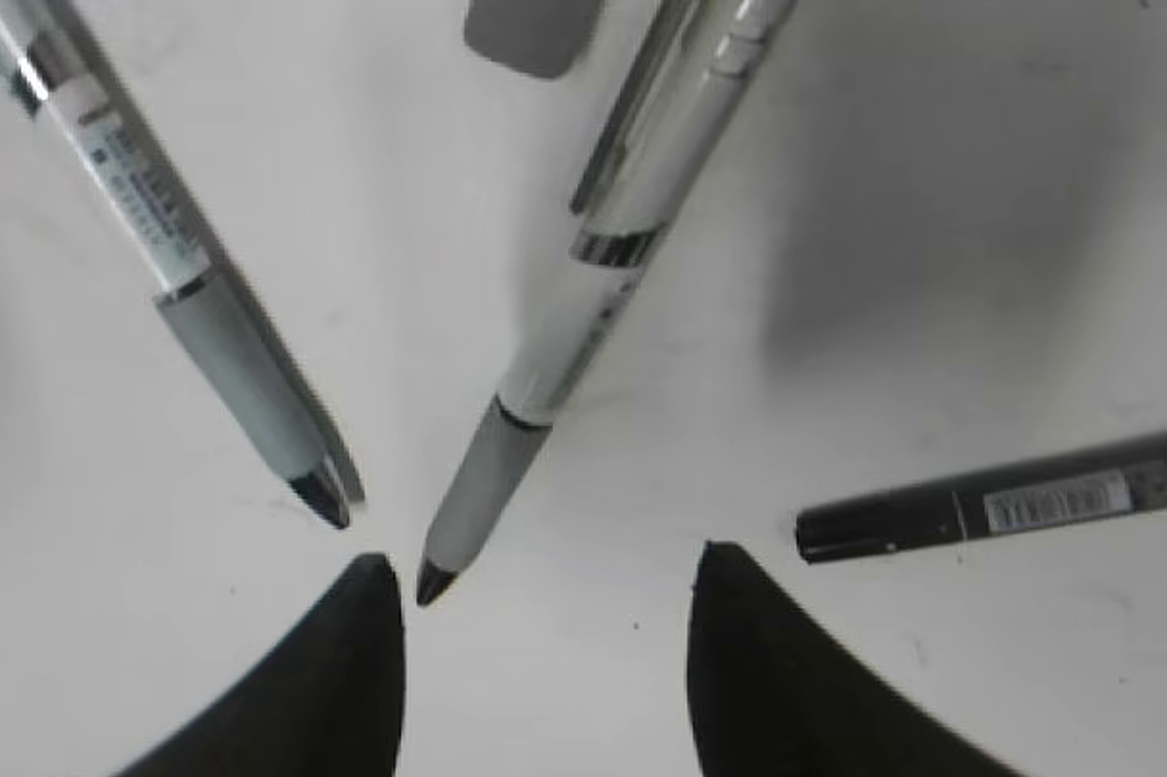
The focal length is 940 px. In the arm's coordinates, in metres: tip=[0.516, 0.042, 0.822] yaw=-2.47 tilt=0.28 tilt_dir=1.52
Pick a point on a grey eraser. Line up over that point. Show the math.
Grey eraser: at (530, 29)
Spot straight below the gripper: (598, 401)
Offset right in the picture: about -0.010 m
Offset up in the picture: about 0.062 m
Picture right, in the arm's axes = (cos(yaw), sin(yaw)) = (cos(-2.47), sin(-2.47)) = (-0.783, -0.622)
Picture up, in the arm's axes = (-sin(yaw), cos(yaw)) = (0.622, -0.783)
Move = offset right * picture right + offset up * picture up = -0.010 * (-0.783, -0.622) + 0.062 * (0.622, -0.783) = (0.046, -0.042) m
Target = tip + move = (0.516, 0.042) + (0.046, -0.042) = (0.562, 0.000) m
Distance to move = sqrt(0.046^2 + (-0.042)^2) = 0.062 m
Already lined up (within 0.02 m)? 0.062 >= 0.02, so no
